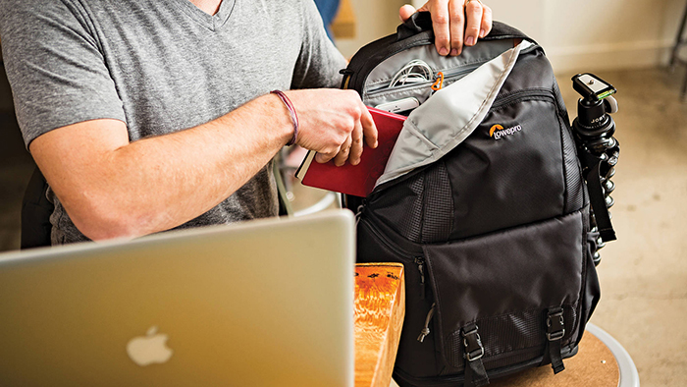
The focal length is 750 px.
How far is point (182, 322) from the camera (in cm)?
64.4
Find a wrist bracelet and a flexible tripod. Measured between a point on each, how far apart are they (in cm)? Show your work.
Wrist bracelet: pixel (290, 112), depth ~ 91.7 cm
Flexible tripod: pixel (598, 149), depth ~ 98.7 cm
Difference in the image plane ~ 40.4 cm
Depth difference = 98.7 - 91.7 = 7.0 cm
Distance = sqrt(difference in the image plane**2 + depth difference**2) = sqrt(40.4**2 + 7.0**2) = 41.0 cm
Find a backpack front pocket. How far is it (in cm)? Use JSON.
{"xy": [508, 290], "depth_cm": 96.4}
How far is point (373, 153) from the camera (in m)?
1.003
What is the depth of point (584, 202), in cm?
99.9
